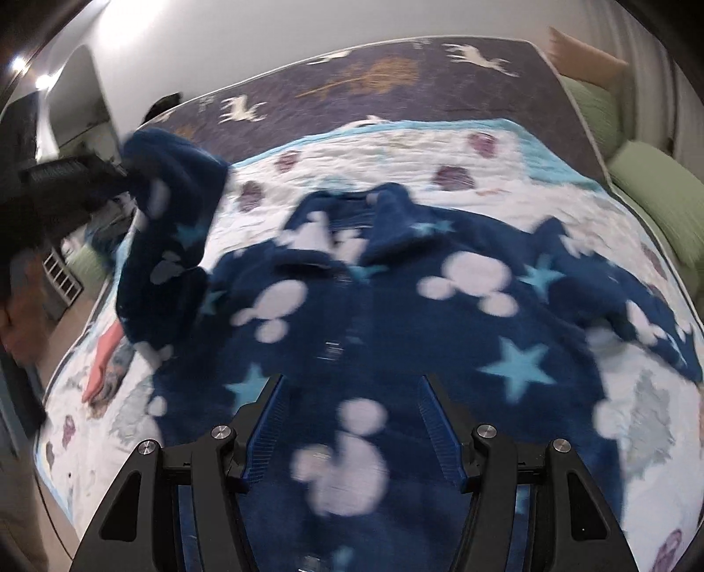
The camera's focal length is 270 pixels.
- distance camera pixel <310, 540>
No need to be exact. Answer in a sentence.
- Seen from the camera, pixel <310, 540> lies at a depth of 118 mm.
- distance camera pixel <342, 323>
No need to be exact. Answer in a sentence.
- Seen from the camera, pixel <342, 323> lies at a depth of 228 mm.
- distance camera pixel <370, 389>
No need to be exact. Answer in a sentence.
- Seen from the camera, pixel <370, 389> lies at a depth of 184 mm.
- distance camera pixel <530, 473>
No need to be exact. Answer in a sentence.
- Seen from the camera, pixel <530, 473> lies at a depth of 57 mm.
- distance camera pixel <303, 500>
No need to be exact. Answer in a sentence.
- Seen from the camera, pixel <303, 500> lies at a depth of 135 mm.
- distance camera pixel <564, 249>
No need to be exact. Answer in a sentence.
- Seen from the camera, pixel <564, 249> lies at a depth of 213 mm.
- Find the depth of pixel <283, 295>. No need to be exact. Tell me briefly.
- Pixel <283, 295> is at a depth of 276 mm.
